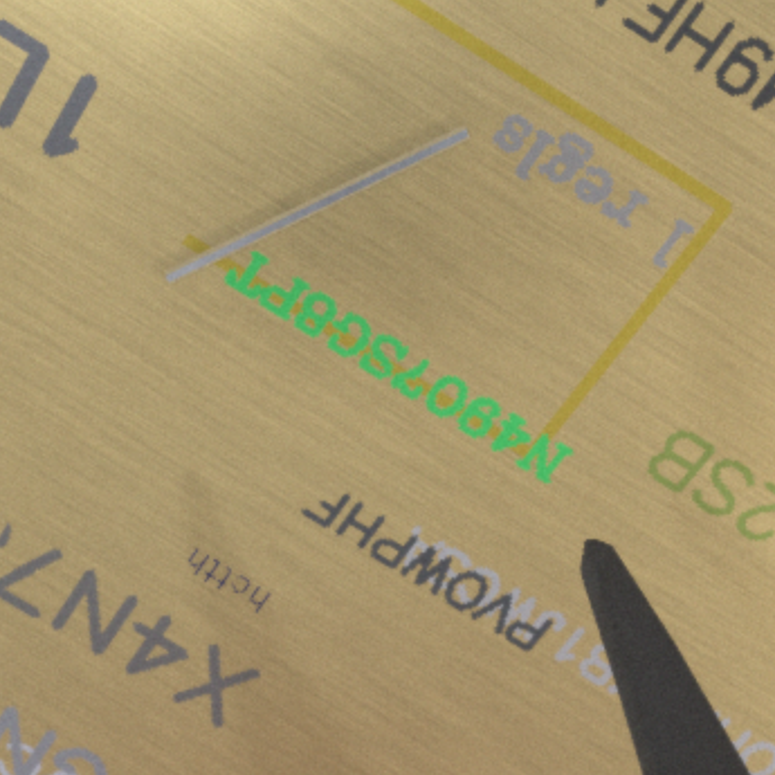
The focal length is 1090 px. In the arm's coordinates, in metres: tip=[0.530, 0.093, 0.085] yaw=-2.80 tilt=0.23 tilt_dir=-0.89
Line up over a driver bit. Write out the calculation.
Driver bit: pixel (317, 203)
Spot straight below the gripper: (294, 298)
Error right in the image ≈ 0.005 m
Error up in the image ≈ 0.024 m
Image right, in the arm's axes = (cos(yaw), sin(yaw)) = (cos(-2.80), sin(-2.80)) = (-0.942, -0.335)
Image up, in the arm's axes = (-sin(yaw), cos(yaw)) = (0.335, -0.942)
Move = error right × image right + error up × image up = 0.005 × (-0.942, -0.335) + 0.024 × (0.335, -0.942) = (0.003, -0.024) m
New position = tip + move = (0.530, 0.093) + (0.003, -0.024) = (0.533, 0.069) m
Distance to move = √(0.003² + (-0.024)²) = 0.024 m
Already lined up (within 0.02 m)? 0.024 ≥ 0.02, so no
